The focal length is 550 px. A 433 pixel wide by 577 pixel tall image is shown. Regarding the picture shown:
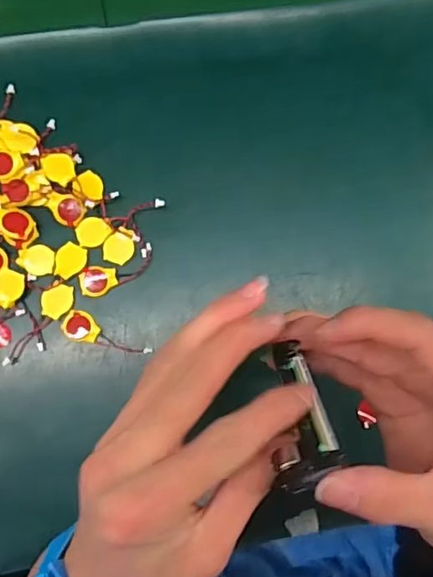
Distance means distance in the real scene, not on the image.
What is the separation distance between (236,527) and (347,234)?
0.215 metres

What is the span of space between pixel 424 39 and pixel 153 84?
7.82 inches

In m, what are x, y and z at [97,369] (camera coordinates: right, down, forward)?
(-0.077, 0.053, 0.368)

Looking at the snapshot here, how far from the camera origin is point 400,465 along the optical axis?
0.944ft

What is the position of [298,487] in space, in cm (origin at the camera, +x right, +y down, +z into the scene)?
(3.4, 8.2, 22.4)

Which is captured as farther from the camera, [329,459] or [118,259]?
[118,259]

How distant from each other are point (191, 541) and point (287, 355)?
9.4 centimetres

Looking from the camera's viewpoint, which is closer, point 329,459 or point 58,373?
point 329,459

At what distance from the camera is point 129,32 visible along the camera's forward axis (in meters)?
0.383

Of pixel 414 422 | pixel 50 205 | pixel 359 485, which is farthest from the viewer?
pixel 50 205

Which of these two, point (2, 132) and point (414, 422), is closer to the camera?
point (414, 422)

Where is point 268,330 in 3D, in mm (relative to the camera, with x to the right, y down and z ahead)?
(24, 19, 243)

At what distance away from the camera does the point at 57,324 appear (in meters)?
0.368

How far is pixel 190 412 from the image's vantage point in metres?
0.225

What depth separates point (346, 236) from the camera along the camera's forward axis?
1.229 feet

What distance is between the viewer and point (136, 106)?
1.261 ft

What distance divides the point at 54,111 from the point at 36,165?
0.139 feet

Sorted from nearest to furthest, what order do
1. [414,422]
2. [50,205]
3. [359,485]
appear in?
[359,485] < [414,422] < [50,205]

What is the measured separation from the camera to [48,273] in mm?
370

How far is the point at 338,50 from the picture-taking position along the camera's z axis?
37.8 cm

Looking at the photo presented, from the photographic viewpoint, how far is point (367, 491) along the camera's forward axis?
0.218 m

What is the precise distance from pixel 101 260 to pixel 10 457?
0.459ft

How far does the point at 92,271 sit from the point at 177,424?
172mm
